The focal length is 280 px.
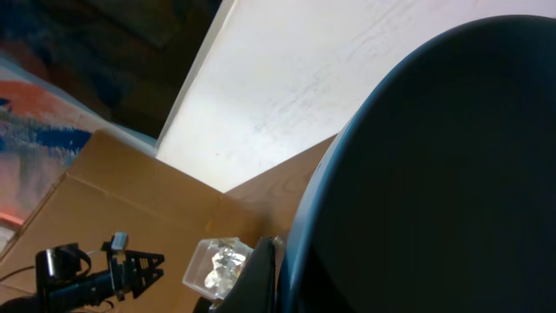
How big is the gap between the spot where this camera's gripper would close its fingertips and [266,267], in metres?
0.03

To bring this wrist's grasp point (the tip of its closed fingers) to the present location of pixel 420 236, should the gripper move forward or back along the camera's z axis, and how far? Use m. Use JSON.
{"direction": "forward", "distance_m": 0.023}

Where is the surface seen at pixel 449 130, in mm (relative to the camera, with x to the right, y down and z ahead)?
(76, -10, 122)

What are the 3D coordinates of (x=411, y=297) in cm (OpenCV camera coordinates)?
(5.5, 5.7, 11.2)

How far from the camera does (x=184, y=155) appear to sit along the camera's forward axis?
1.13m

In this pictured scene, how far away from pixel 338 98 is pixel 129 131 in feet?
3.21

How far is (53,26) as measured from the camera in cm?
113.2

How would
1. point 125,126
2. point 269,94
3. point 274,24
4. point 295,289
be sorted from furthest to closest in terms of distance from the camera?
1. point 125,126
2. point 269,94
3. point 274,24
4. point 295,289

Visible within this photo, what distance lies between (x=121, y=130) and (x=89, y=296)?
80.4 centimetres

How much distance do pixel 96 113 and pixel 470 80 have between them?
1.34 metres

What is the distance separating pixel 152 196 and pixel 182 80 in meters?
0.58

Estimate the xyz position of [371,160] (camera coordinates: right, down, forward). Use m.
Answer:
(0.037, 0.002, 0.107)

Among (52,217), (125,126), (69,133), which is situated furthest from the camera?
(125,126)

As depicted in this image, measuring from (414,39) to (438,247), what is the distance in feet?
1.37

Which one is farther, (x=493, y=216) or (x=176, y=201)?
(x=176, y=201)

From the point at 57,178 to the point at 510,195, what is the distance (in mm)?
1292

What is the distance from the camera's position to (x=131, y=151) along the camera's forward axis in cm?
119.5

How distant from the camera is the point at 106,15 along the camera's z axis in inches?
48.84

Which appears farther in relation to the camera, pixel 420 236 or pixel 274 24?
pixel 274 24

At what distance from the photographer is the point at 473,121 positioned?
125 mm

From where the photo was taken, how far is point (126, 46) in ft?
4.11

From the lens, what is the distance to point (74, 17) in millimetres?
1172

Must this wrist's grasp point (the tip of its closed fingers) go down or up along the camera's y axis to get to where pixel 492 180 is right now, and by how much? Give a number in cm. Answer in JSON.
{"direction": "up", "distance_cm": 2.3}

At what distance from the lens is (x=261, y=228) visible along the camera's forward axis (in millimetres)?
793

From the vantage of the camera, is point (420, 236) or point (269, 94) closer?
point (420, 236)

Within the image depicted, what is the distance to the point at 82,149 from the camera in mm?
1106

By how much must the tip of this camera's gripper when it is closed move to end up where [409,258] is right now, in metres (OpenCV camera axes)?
(0.055, 0.007, 0.019)
